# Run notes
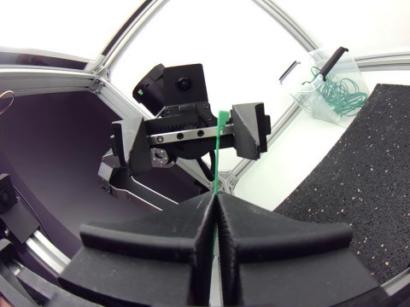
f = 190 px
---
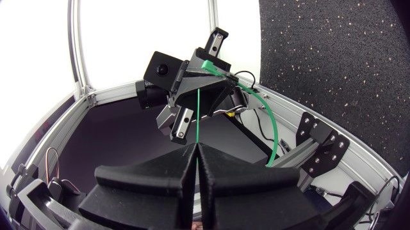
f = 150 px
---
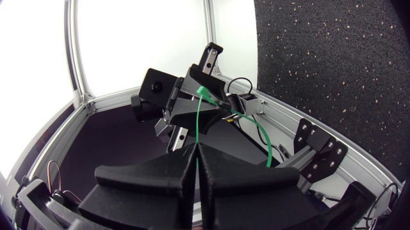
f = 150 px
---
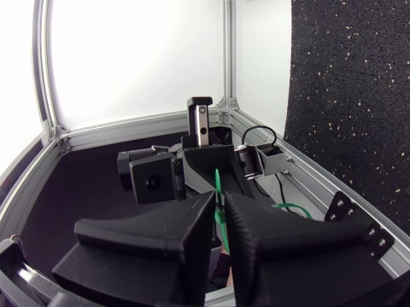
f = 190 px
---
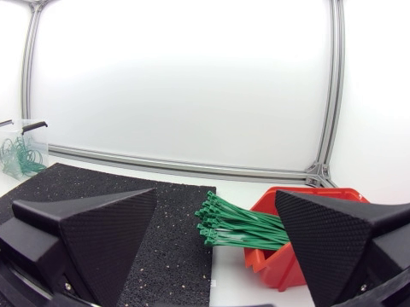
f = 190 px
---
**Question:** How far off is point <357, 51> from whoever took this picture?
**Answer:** 15.3 inches

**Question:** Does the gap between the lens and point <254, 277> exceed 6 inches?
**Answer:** yes

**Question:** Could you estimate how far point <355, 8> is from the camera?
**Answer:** 13.1 inches

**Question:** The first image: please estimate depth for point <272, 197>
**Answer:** 21.1 inches

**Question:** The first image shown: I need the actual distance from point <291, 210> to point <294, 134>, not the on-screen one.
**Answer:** 13.7 inches

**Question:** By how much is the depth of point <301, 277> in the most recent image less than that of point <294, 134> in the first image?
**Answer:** 17.2 inches

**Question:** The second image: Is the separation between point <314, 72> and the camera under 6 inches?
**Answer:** no

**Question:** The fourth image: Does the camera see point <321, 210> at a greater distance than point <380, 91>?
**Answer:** yes

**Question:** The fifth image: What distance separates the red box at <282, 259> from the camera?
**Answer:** 8.3 inches

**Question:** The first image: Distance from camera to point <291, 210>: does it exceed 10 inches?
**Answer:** yes

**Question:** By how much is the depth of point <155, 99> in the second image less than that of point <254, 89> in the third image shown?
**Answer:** 10.3 inches

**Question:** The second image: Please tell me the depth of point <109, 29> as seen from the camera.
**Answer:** 21.9 inches

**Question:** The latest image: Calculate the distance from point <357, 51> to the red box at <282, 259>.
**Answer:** 23.5 inches

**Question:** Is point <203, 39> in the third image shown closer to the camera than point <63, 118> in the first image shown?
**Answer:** yes

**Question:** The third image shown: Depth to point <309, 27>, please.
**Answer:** 9.1 inches

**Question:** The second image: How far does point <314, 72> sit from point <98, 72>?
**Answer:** 35.5 inches

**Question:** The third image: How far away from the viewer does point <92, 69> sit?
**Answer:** 23.6 inches

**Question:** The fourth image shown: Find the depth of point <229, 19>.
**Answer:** 24.3 inches

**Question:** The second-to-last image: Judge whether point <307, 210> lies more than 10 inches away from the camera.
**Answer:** yes

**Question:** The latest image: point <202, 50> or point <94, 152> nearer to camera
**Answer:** point <202, 50>

